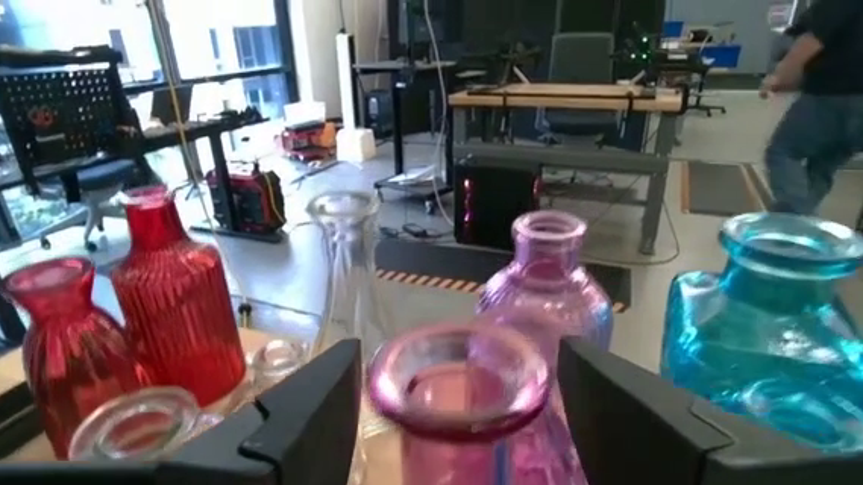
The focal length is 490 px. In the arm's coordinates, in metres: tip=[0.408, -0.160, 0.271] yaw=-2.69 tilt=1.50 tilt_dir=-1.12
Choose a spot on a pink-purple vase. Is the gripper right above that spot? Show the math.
Pink-purple vase: pixel (461, 378)
Spot straight below the gripper: (464, 357)
Error right in the image ~ -0.002 m
Error up in the image ~ -0.013 m
Image right, in the arm's axes = (cos(yaw), sin(yaw)) = (cos(-2.69), sin(-2.69)) = (-0.900, -0.436)
Image up, in the arm's axes = (-sin(yaw), cos(yaw)) = (0.436, -0.900)
Move = error right * image right + error up * image up = -0.002 * (-0.900, -0.436) + (-0.013) * (0.436, -0.900) = (-0.004, 0.013) m
Target = tip + move = (0.408, -0.160) + (-0.004, 0.013) = (0.404, -0.147) m
Distance to move = sqrt((-0.004)**2 + 0.013**2) = 0.014 m
Lined up (within 0.02 m)? 0.014 < 0.02, so yes
